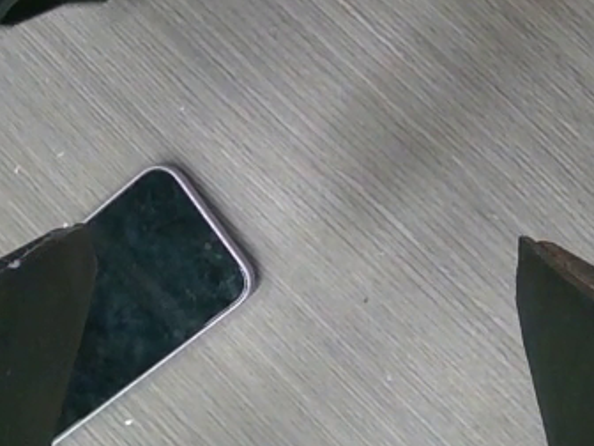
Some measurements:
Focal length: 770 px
Is the point at column 36, row 291 or is the point at column 92, row 197 the farther one from the camera? -> the point at column 92, row 197
Is the point at column 32, row 250 or is the point at column 451, row 124 the farther one from the camera? -> the point at column 451, row 124
Estimate the camera's range to the point at column 458, row 328. -> 0.322 meters
Can you tell if the point at column 251, row 114 is more than 0.5 meters away from the camera? (yes/no) -> no
What distance is there between the point at column 451, row 124 and the point at column 430, row 340? -> 0.091 meters
What's the depth to the point at column 430, row 340? -> 0.326 meters
